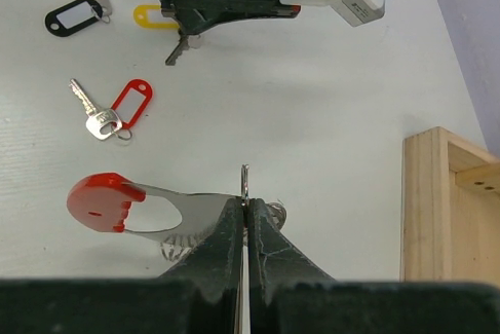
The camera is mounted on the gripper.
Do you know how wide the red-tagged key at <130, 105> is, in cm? I'd estimate 2.2 cm.
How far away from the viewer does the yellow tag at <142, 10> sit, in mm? Depth: 353 mm.
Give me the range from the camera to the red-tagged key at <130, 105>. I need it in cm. It's about 32.3 cm away.
